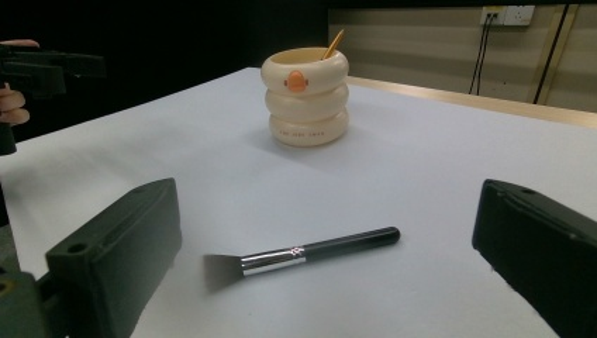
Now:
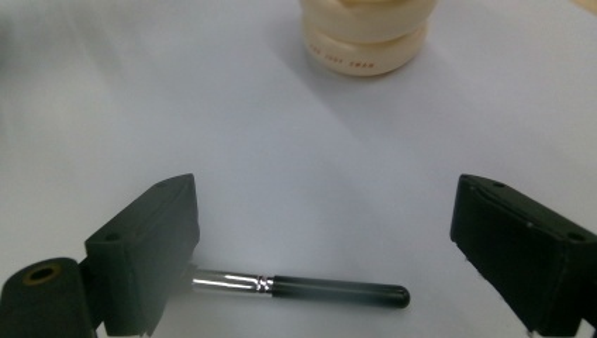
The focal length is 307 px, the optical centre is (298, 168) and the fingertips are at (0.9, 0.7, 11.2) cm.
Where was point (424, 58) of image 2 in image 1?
[353, 132]
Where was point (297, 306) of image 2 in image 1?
[325, 263]
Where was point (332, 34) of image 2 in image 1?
[294, 120]
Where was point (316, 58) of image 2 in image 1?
[284, 141]
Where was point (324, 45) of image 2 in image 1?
[289, 128]
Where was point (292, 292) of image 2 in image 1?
[318, 251]
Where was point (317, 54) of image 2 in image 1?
[286, 135]
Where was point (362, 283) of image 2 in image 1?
[365, 233]
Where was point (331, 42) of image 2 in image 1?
[293, 126]
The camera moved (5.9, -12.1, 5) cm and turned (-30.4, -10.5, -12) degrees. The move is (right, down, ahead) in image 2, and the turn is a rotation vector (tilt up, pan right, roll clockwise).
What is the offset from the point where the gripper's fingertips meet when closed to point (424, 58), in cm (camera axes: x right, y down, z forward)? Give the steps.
Match in image 1: (353, 132)
Lens distortion: small
Without the rotation = (353, 132) rotated by (30.4, 10.5, 12) degrees = (465, -47)
Disparity in y = -47 - 58 = -105 px
Pixels from centre = -47 - 168 = -215 px
Depth = (focal length × move down - pixels from centre × move ahead) / disparity = (307 × (-12.1) - (-215) × 5) / (-105) = (-3714.7 - (-1075)) / (-105) = -2639.7 / (-105) = 25.1 cm
Right of the camera = (x - centre x) × depth / focal length = (424 - 298) × 25.1 / 307 = 10.3 cm
Down from the camera = (y - centre y) × depth / focal length = (58 - 168) × 25.1 / 307 = -9.0 cm
Offset = (right, down, depth) - fingertips = (10.3, -9.0, 25.1) - (0.9, 0.7, 11.2) = (9.4, -9.7, 13.9) cm
Between the fingers? no
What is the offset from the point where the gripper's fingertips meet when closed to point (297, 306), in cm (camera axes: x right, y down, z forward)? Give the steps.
Match in image 1: (325, 263)
Lens distortion: small
Without the rotation = (325, 263) rotated by (30.4, 10.5, 12) degrees = (379, 107)
Disparity in y = 107 - 306 = -199 px
Pixels from centre = 107 - 168 = -61 px
Depth = (focal length × move down - pixels from centre × move ahead) / disparity = (307 × (-12.1) - (-61) × 5) / (-199) = (-3714.7 - (-305)) / (-199) = -3409.7 / (-199) = 17.1 cm
Right of the camera = (x - centre x) × depth / focal length = (297 - 298) × 17.1 / 307 = -0.1 cm
Down from the camera = (y - centre y) × depth / focal length = (306 - 168) × 17.1 / 307 = 7.7 cm
Offset = (right, down, depth) - fingertips = (-0.1, 7.7, 17.1) - (0.9, 0.7, 11.2) = (-1.0, 7.0, 5.9) cm
Between the fingers? no
